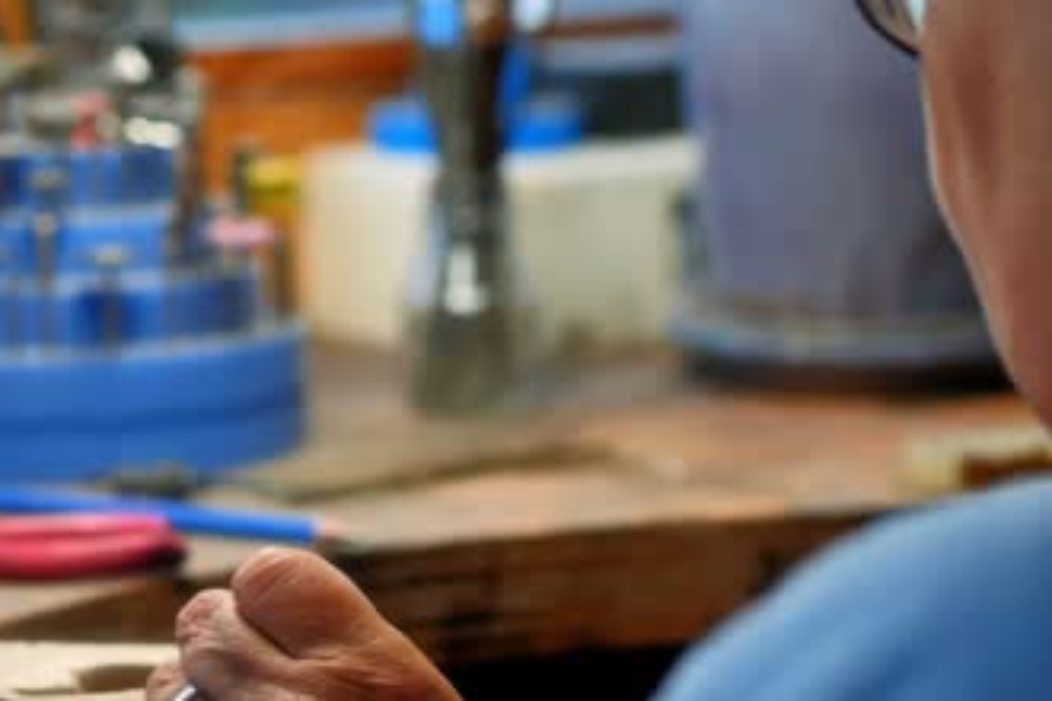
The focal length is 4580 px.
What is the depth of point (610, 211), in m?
1.60
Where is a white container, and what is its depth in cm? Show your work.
Pixel: (556, 240)
Endpoints: (301, 243), (680, 237)
Apparent size = √((680 - 301)² + (243 - 237)²) = 379 px
Real size ≈ 13.4 cm
Distance from the camera = focal length · real size / apparent size = 4580 · 13.4 / 379 = 161.9 cm
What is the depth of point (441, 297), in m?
1.50
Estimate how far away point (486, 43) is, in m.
1.49
